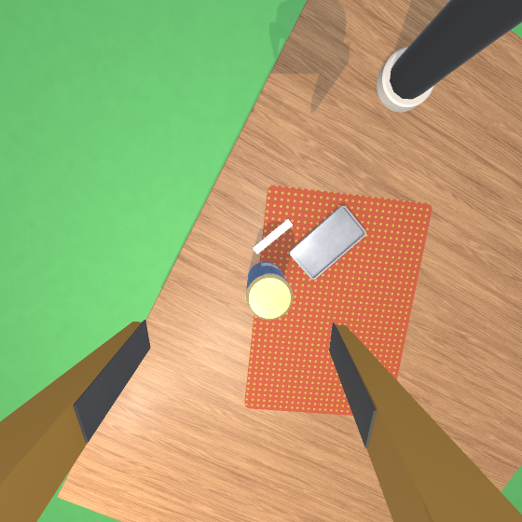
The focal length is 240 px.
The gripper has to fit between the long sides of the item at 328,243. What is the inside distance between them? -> 6 centimetres
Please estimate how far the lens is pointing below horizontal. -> 81°
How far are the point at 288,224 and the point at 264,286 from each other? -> 15 centimetres
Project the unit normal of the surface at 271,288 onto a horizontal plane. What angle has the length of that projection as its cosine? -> 90°
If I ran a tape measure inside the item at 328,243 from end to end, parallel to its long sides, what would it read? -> 13 centimetres
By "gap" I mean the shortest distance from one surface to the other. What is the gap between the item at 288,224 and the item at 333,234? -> 3 centimetres
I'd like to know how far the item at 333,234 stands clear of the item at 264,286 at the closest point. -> 3 centimetres
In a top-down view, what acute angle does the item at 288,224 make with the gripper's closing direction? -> 40°
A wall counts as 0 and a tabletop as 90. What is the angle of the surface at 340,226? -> 90°
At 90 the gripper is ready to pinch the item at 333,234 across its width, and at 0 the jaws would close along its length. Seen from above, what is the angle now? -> 42°
